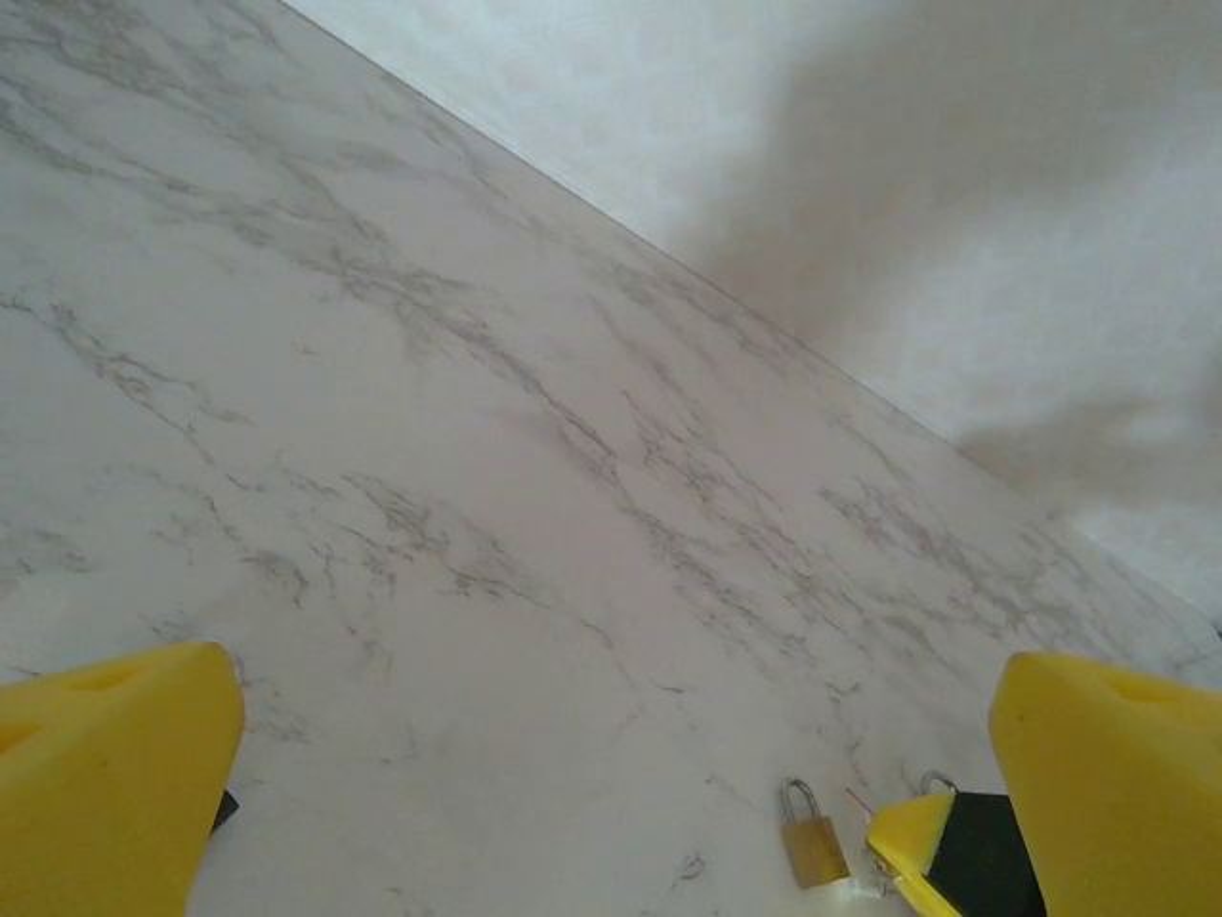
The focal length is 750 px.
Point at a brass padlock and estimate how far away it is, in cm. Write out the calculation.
Pixel: (816, 858)
Opposite edges: (790, 779), (824, 882)
Size in pixels = √((824 − 790)² + (882 − 779)²) = 108 px
Real size ≈ 4.4 cm
Depth = focal length × real size ÷ size in pixels = 750 × 4.4 ÷ 108 = 30.6 cm
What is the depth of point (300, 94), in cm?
44.6
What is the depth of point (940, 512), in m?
0.575
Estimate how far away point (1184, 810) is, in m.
0.065
